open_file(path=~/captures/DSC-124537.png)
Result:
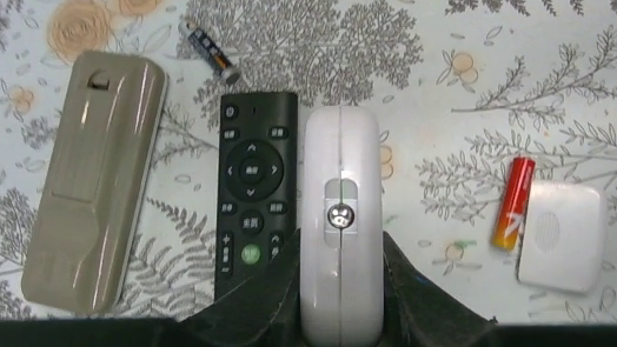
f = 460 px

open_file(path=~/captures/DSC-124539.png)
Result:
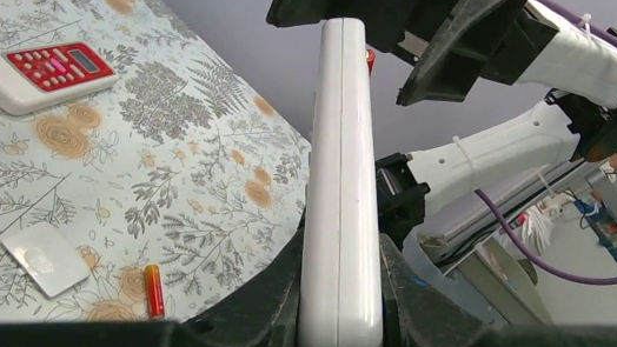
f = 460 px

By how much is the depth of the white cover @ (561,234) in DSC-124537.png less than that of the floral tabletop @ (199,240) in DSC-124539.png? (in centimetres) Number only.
21.2
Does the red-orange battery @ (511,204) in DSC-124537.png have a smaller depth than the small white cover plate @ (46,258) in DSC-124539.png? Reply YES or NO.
YES
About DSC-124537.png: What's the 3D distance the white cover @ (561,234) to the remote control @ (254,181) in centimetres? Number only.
14.5
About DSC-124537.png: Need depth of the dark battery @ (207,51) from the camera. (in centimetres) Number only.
23.8
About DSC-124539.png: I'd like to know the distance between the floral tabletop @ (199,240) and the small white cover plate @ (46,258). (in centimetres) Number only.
14.0
